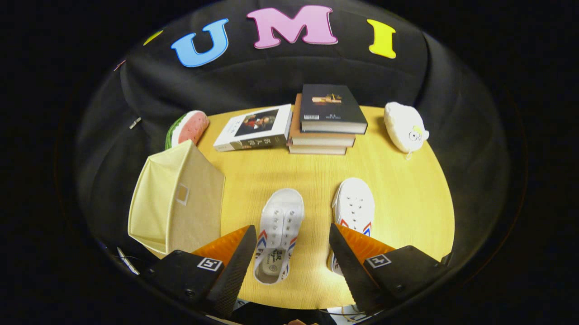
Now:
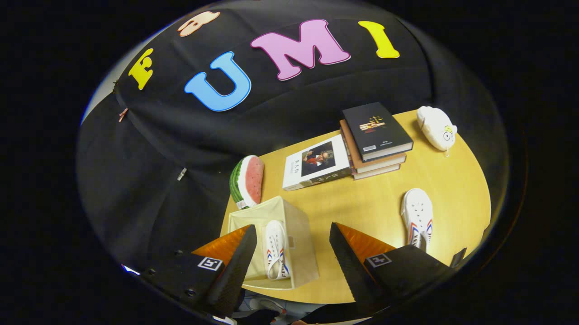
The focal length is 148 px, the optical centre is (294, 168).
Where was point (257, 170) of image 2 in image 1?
[197, 125]
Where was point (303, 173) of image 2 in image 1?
[237, 134]
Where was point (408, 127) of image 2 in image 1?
[372, 120]
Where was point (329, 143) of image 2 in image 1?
[275, 110]
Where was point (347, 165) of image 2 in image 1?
[283, 132]
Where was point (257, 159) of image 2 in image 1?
[202, 115]
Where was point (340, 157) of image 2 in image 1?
[279, 124]
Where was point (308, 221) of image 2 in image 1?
[223, 185]
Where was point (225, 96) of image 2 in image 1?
[200, 54]
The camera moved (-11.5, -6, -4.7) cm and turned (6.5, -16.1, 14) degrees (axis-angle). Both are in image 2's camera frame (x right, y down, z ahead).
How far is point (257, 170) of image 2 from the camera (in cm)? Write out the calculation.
Match in image 1: (197, 125)
Lens distortion: too large to triangulate
Estimated depth ≈ 69.3 cm
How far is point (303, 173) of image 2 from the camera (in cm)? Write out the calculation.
Match in image 1: (237, 134)
Lens distortion: too large to triangulate
Estimated depth ≈ 57.8 cm
